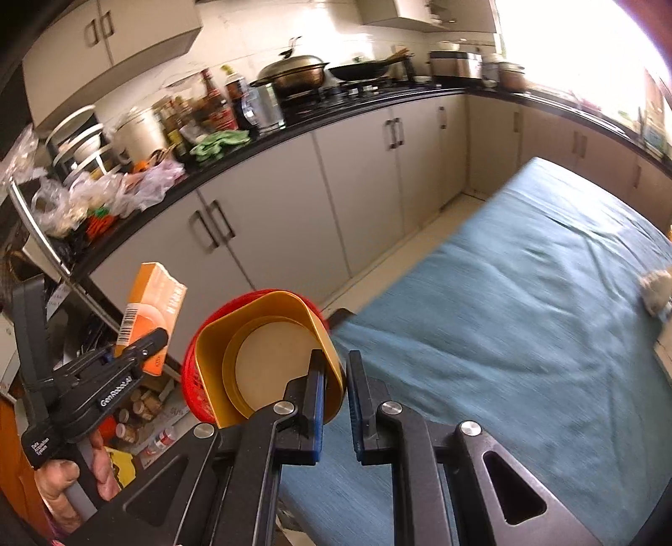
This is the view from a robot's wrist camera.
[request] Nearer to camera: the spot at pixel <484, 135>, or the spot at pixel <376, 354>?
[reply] The spot at pixel <376, 354> sits closer.
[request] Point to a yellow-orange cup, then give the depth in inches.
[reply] <261, 361>, 4.9 in
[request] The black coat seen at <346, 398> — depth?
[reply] The camera can't see the black coat from here.
